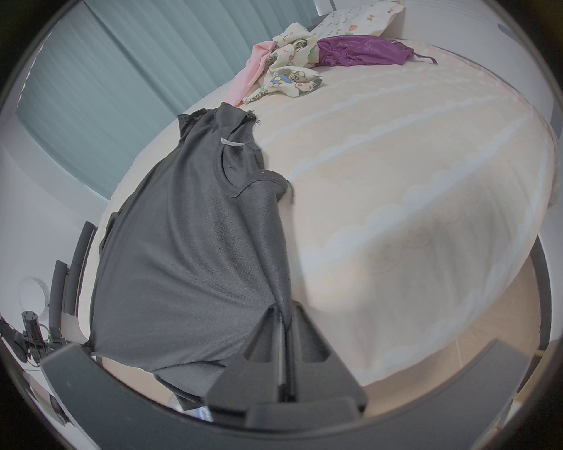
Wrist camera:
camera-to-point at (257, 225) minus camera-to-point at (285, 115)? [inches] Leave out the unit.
-3.4
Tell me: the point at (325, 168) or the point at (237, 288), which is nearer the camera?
point at (237, 288)
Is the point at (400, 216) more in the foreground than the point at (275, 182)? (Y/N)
Y.
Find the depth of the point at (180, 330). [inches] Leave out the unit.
3.8
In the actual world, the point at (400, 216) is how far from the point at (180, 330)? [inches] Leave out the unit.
7.3
